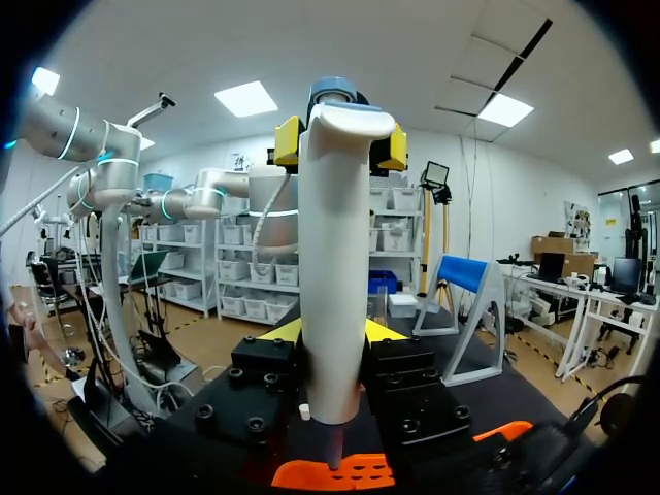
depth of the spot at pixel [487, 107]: 1.66 m.
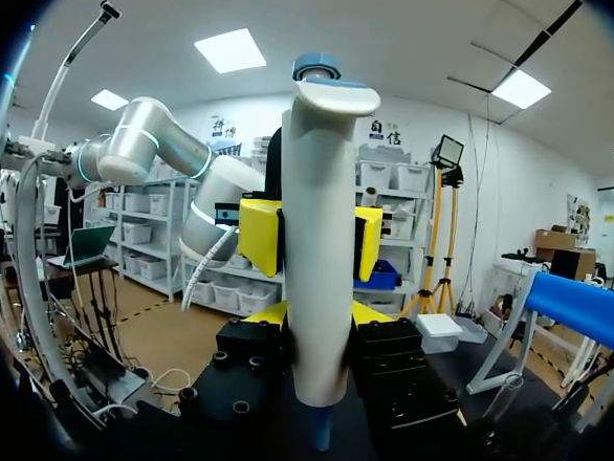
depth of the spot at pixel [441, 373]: 0.36 m.
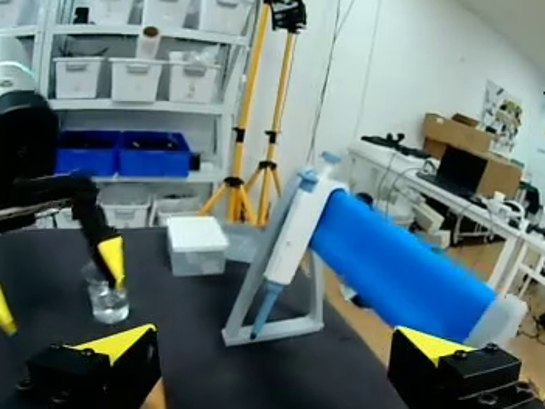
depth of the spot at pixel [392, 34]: 2.62 m.
